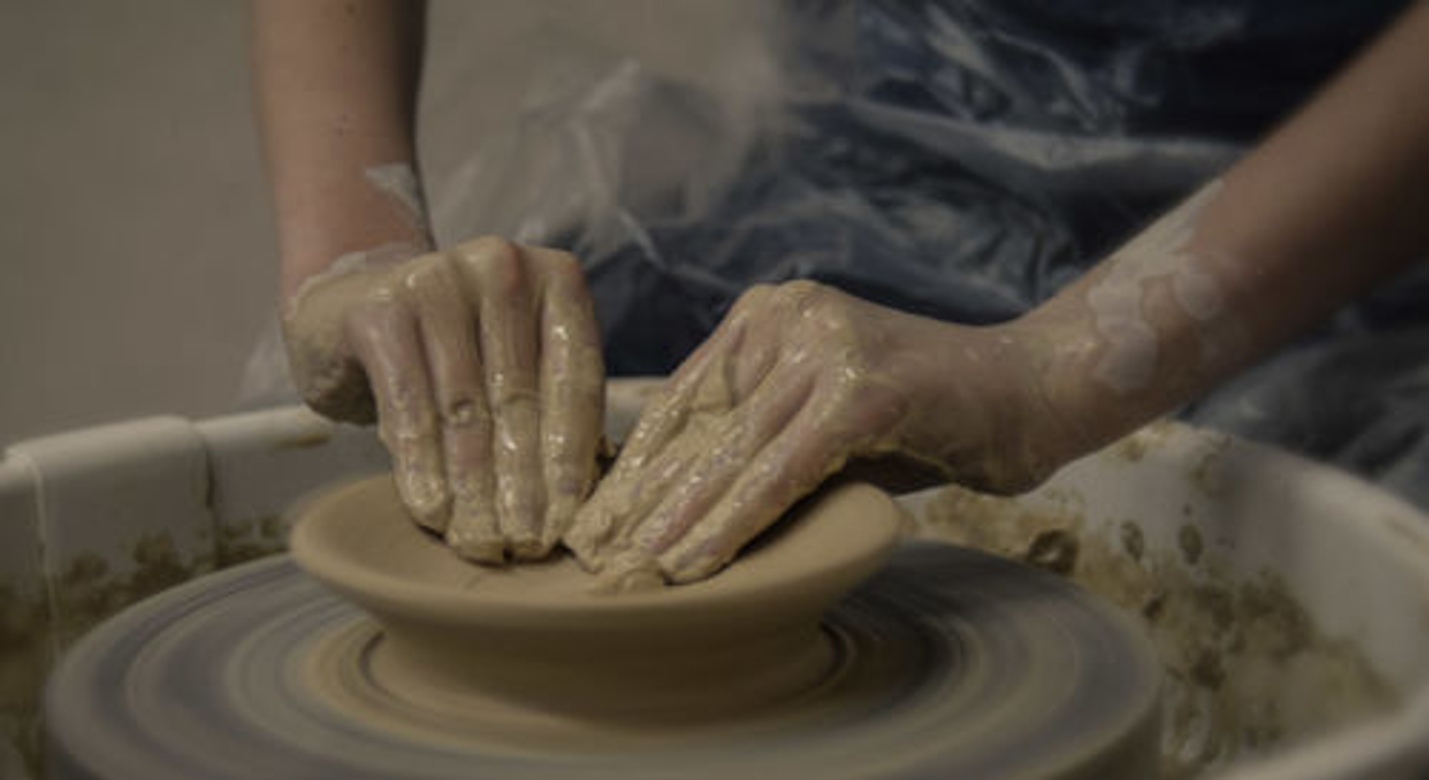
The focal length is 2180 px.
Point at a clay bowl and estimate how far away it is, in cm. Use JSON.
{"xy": [590, 627], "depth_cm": 60.5}
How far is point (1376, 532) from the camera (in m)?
0.694
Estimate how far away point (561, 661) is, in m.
0.623
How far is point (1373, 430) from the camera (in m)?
0.843
